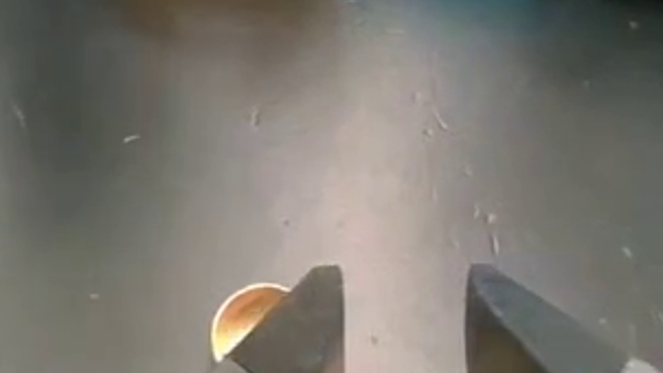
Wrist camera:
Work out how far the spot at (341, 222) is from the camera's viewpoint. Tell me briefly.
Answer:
The depth at the spot at (341, 222) is 31cm.
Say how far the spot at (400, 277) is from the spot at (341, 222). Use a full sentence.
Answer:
The spot at (341, 222) lies at a distance from the spot at (400, 277) of about 4cm.
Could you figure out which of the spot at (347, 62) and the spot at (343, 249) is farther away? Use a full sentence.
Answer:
Between the spot at (343, 249) and the spot at (347, 62), the one that lies farther from the camera is the spot at (347, 62).
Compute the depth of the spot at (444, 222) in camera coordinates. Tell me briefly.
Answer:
The spot at (444, 222) sits 32cm from the camera.
